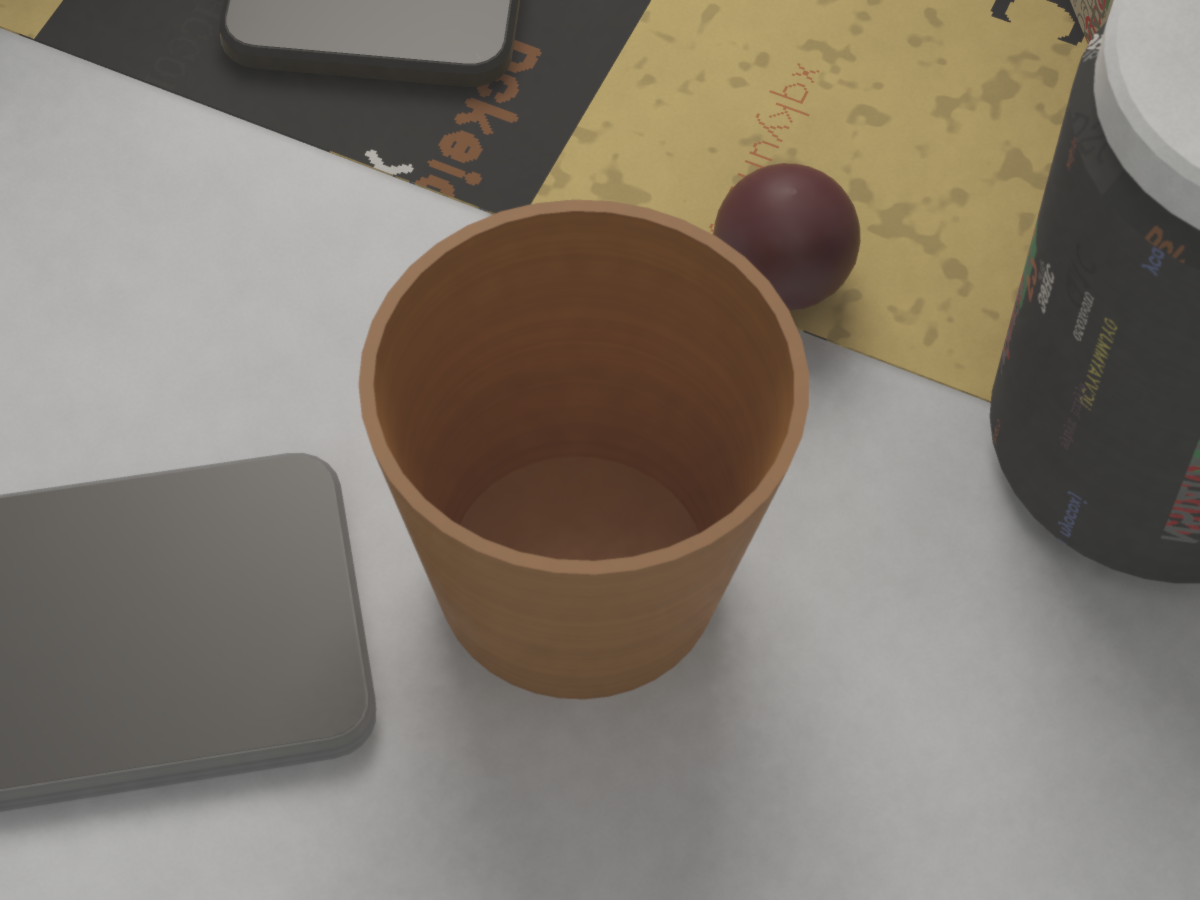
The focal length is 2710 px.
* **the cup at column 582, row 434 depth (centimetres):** 61.6
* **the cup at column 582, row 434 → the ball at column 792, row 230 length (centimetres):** 6.7
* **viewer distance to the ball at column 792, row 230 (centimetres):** 62.2
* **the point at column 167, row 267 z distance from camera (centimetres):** 65.3
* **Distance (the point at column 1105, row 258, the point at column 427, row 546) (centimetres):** 14.6
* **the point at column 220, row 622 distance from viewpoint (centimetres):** 59.2
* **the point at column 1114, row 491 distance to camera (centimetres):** 58.3
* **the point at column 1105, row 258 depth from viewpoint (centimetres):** 53.3
